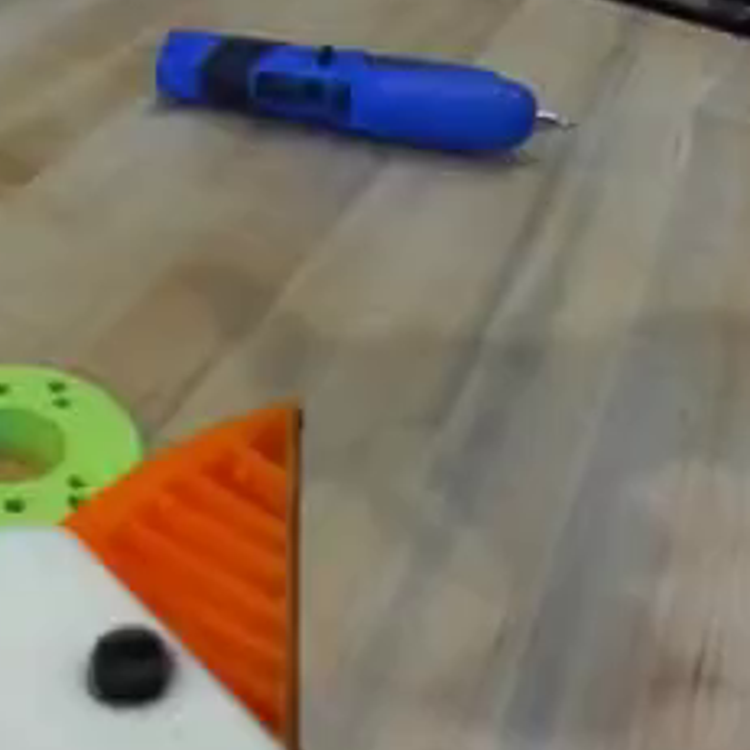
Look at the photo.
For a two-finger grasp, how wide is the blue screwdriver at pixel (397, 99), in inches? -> To fit around the blue screwdriver at pixel (397, 99), the fingers should spread 1.7 inches.
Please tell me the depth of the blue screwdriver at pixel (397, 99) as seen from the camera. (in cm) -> In camera coordinates, the blue screwdriver at pixel (397, 99) has a depth of 61.6 centimetres.
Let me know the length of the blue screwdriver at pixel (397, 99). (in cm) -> Measured end to end, the blue screwdriver at pixel (397, 99) is approximately 23.8 centimetres.
